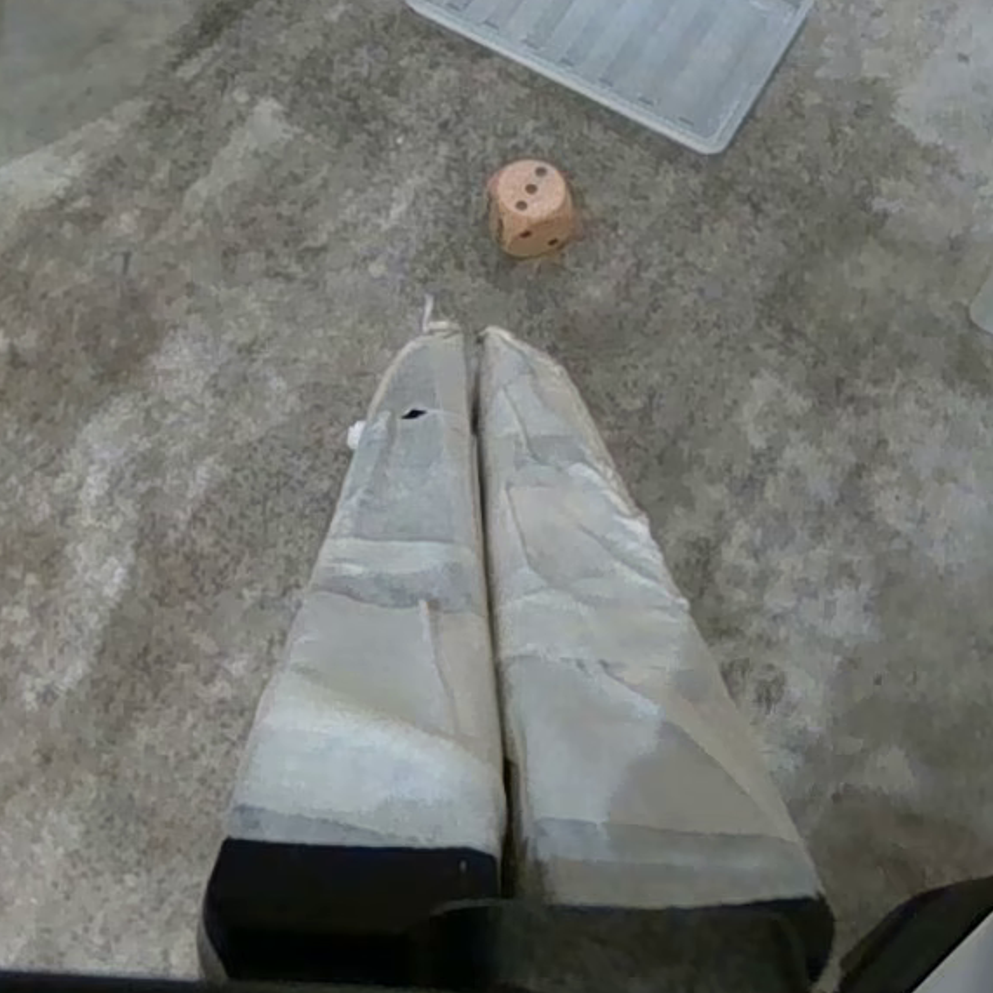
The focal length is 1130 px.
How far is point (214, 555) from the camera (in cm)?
70.5
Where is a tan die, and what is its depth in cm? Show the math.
Pixel: (533, 207)
Endpoints: (521, 161), (541, 256)
Size in the image = sqrt((541 - 521)^2 + (256 - 161)^2) = 97 px
Real size: about 6.5 cm
Distance = focal length * real size / size in the image = 1130 * 6.5 / 97 = 75.7 cm
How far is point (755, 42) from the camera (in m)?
0.853
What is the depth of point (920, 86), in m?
0.841
